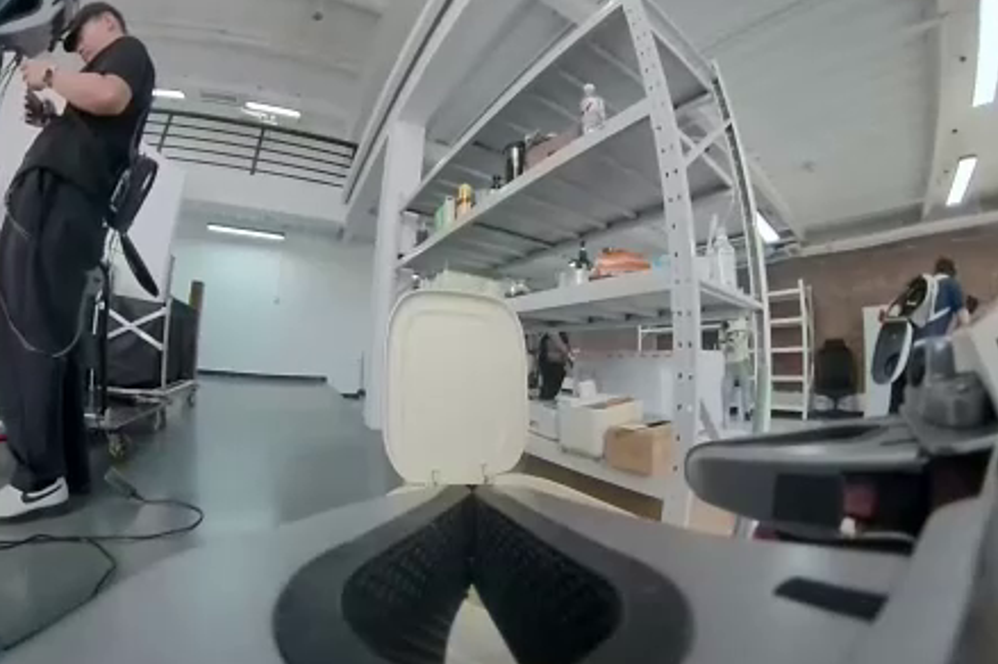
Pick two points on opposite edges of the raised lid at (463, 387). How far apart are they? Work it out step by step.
Physical size ≈ 17.4 cm
Opposite edges: (387, 387), (526, 387)
Size in pixels = 526 - 387 = 139 px
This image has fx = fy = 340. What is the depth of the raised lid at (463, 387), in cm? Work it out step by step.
Distance from the camera = focal length × physical size / size in pixels = 340 × 17.4 / 139 = 42.6 cm
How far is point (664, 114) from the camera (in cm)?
63.4
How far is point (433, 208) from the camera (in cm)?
224.0
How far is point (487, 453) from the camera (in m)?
0.394
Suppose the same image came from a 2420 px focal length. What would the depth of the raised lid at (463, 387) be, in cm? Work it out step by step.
Distance from the camera = focal length × physical size / size in pixels = 2420 × 17.4 / 139 = 302.9 cm
